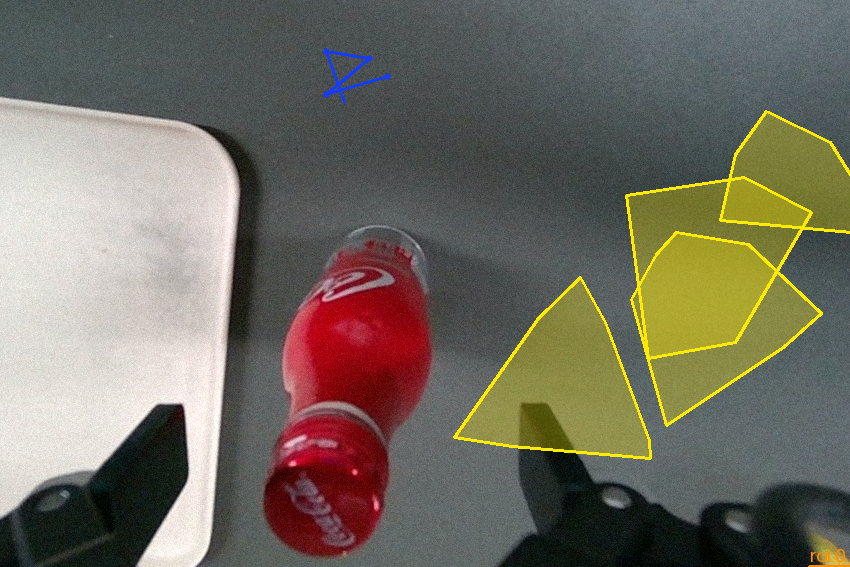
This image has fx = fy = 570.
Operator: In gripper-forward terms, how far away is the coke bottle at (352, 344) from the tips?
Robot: That'd be 1.6 centimetres.
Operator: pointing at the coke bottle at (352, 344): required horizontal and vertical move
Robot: It needs 0.1 centimetres right and 1.4 centimetres up.
